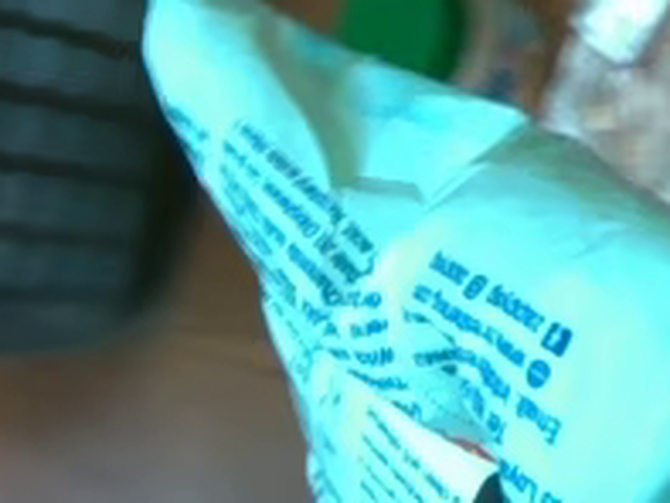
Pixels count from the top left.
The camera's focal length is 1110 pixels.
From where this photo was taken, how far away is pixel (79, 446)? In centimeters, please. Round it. 79 cm
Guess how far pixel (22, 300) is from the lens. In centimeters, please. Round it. 65 cm
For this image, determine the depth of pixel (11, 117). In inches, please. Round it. 25 in
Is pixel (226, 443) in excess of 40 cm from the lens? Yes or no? yes
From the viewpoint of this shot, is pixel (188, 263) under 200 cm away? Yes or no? yes
